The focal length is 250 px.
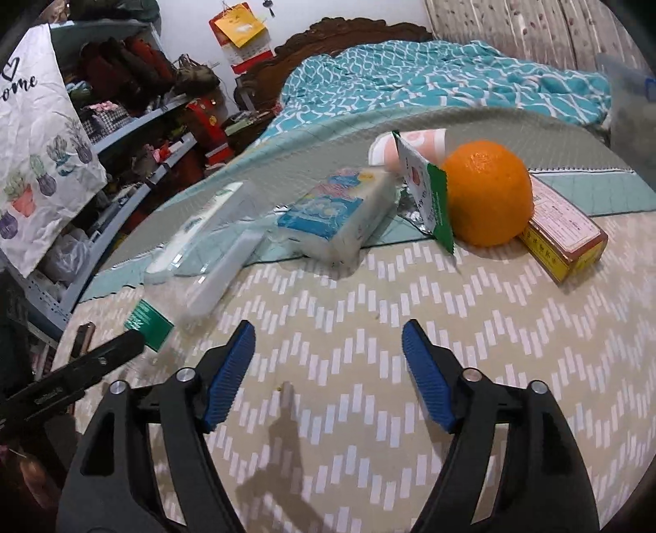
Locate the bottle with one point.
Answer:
(192, 282)

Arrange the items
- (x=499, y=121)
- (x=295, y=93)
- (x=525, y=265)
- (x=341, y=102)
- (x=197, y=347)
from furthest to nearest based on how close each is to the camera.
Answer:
(x=295, y=93), (x=341, y=102), (x=499, y=121), (x=197, y=347), (x=525, y=265)

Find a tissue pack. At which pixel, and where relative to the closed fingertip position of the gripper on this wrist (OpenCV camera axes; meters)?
[336,213], offset (0.005, -0.074, 0.050)

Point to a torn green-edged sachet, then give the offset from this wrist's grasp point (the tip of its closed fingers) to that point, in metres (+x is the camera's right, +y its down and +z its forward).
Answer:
(426,197), offset (0.067, -0.084, 0.034)

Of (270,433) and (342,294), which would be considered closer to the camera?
(270,433)

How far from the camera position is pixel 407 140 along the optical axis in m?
0.231

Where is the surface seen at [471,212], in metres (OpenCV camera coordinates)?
(0.094, -0.035, 0.146)

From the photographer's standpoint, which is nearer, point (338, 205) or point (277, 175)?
point (338, 205)

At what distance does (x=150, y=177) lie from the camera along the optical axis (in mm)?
1083

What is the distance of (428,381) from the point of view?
81 millimetres

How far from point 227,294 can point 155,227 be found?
0.395m

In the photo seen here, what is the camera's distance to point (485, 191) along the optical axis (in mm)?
134

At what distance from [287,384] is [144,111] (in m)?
1.895

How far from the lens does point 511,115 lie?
297 millimetres

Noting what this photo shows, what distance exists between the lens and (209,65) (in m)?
1.476

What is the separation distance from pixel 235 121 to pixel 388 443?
2.112 metres

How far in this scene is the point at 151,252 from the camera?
1.153 ft

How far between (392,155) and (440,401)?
0.234 metres

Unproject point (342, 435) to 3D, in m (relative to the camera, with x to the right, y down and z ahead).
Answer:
(0.007, 0.086, 0.108)

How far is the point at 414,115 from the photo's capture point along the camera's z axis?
372 millimetres
